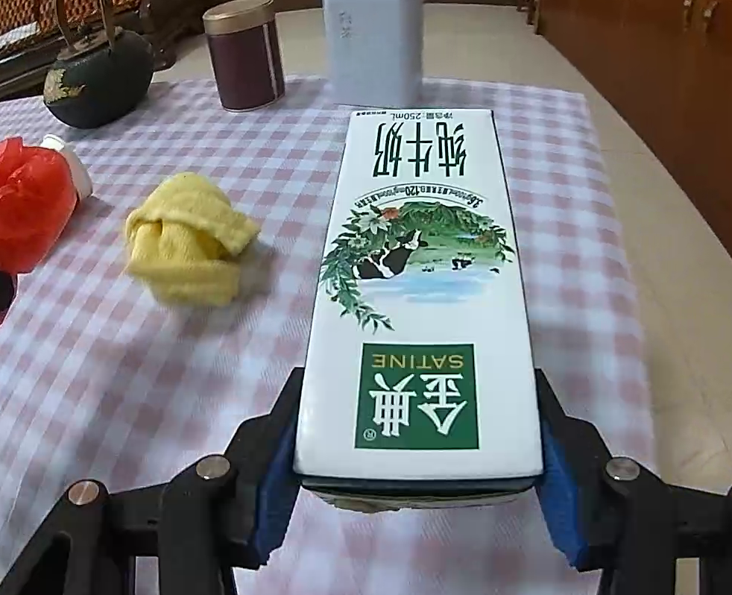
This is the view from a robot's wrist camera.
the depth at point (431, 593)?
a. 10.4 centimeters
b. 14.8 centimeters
b
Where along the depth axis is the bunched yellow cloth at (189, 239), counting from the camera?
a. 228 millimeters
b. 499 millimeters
a
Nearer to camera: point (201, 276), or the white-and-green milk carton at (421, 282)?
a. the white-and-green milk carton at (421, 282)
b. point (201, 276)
a
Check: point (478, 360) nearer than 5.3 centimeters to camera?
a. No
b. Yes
a
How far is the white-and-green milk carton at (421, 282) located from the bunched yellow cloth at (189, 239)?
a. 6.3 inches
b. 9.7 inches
a
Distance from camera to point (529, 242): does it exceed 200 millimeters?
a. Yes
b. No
a
